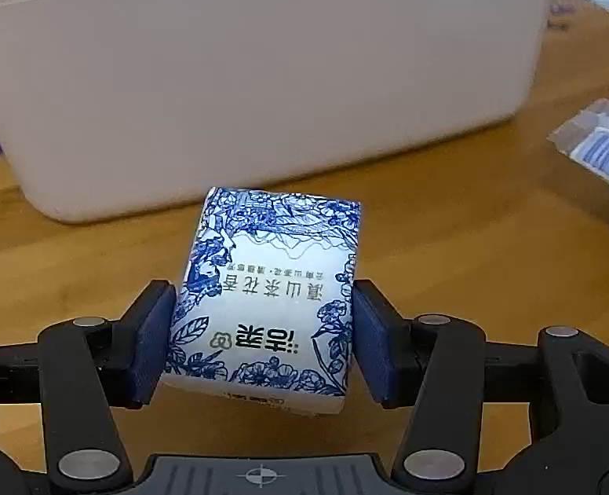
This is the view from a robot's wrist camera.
How far away does pixel x=455, y=69 sit from the point where this was shot?
Options: 13.2 cm | 25.8 cm
25.8 cm
is pixel x=380, y=12 nearer to camera compared to pixel x=411, y=348
Options: No | Yes
No
Range to pixel x=265, y=45?
Options: 38.3 cm | 69.2 cm | 21.2 cm | 11.7 cm
21.2 cm
How much distance separates the camera from pixel x=495, y=243?
Options: 25.1 cm | 41.7 cm
25.1 cm
From the camera, how far is pixel x=551, y=296?
Options: 107.5 cm | 22.8 cm | 49.5 cm
22.8 cm
How far is pixel x=202, y=76 from where the picture was taken?
Options: 10.6 cm | 21.4 cm
21.4 cm
